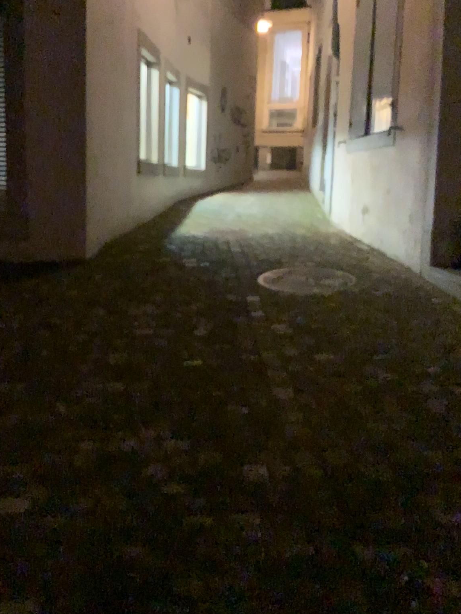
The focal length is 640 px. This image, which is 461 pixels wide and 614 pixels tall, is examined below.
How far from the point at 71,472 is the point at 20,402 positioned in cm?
64

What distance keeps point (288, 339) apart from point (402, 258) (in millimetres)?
1967

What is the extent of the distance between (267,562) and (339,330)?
6.29ft

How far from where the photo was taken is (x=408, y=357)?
3154 millimetres

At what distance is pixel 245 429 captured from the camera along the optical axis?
8.10ft

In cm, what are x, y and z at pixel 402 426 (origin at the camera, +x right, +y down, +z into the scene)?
(65, 45, 249)

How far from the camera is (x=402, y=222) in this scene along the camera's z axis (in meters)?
4.98

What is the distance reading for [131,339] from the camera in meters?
3.42

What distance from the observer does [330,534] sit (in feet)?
6.15

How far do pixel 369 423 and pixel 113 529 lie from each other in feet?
3.59

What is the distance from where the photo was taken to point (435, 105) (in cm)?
445

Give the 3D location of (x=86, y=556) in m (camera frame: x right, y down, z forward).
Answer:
(-0.39, 0.67, 1.75)

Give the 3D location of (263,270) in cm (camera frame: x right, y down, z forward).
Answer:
(25, -27, 482)

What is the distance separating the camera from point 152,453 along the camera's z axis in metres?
2.28

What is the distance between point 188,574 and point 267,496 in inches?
16.8

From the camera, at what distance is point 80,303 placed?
4.05 metres

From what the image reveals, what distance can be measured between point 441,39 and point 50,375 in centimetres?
343

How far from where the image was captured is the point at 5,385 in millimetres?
2847
